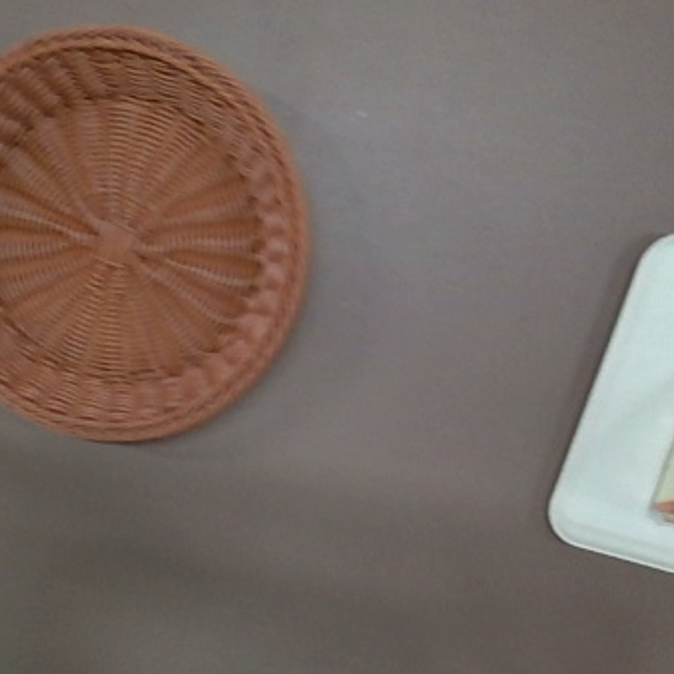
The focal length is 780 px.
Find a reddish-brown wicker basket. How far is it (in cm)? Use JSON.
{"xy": [112, 234], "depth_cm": 60.1}
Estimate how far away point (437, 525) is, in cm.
65.9
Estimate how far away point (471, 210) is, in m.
0.602
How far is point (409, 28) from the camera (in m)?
0.575
